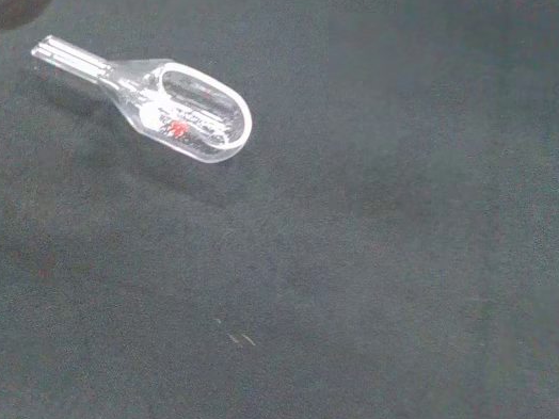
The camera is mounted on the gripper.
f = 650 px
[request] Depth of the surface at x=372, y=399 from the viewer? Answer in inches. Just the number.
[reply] 10
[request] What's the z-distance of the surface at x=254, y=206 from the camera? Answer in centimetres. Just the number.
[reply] 30
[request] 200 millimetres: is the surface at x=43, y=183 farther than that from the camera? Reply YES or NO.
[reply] YES
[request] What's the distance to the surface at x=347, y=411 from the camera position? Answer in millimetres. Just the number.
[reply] 259
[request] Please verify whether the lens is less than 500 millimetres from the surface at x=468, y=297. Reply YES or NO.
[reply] YES
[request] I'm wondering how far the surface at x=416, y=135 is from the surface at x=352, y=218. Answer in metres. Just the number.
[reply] 0.06
